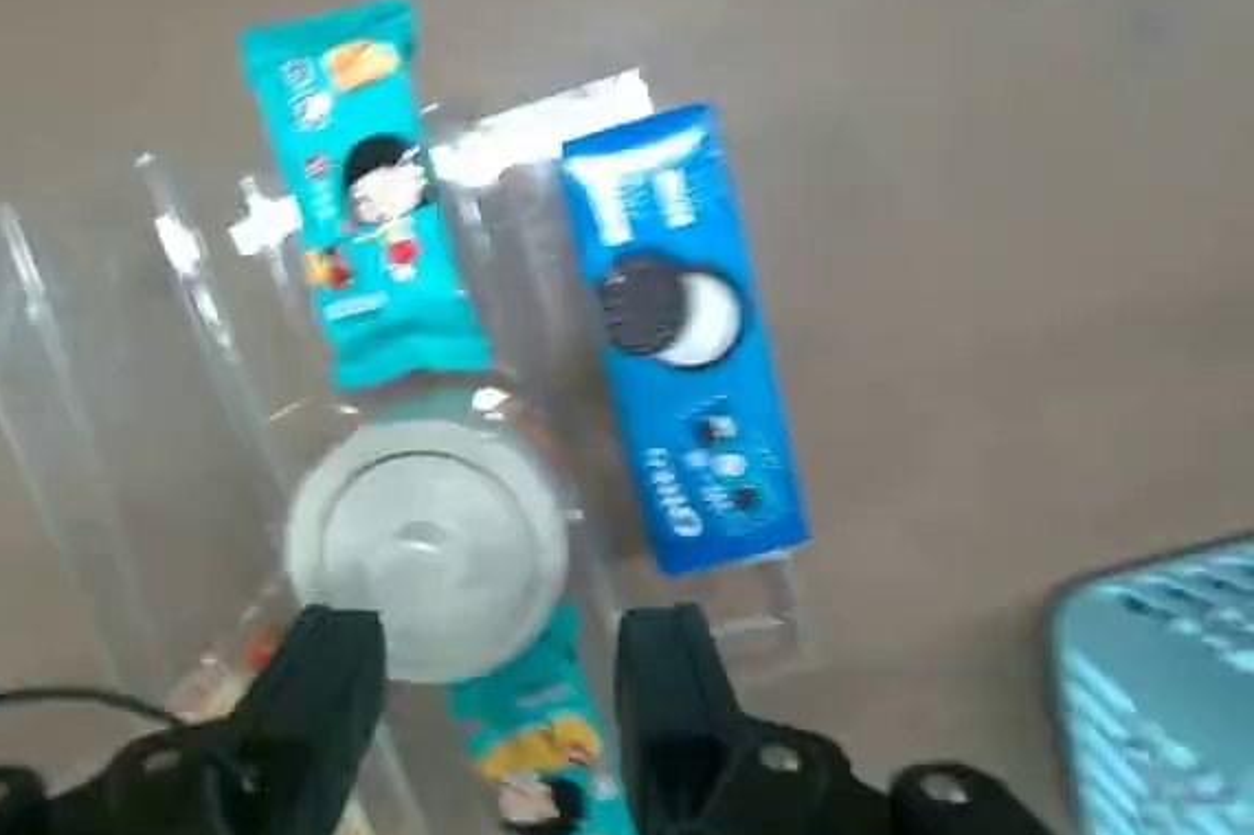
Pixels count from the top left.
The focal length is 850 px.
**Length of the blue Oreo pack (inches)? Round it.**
7

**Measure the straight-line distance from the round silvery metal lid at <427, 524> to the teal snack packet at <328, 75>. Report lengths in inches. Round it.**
6

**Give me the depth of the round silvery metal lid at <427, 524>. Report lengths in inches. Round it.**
9

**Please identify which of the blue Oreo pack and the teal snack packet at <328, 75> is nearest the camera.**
teal snack packet

